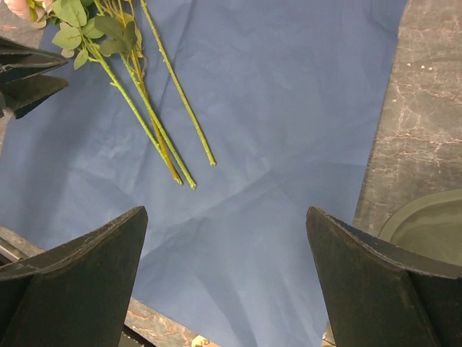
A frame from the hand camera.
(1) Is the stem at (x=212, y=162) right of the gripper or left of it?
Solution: Left.
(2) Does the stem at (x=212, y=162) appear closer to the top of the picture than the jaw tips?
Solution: Yes.
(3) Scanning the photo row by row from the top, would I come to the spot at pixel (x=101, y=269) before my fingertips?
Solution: No.
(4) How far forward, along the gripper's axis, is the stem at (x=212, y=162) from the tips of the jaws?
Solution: 6.1in.
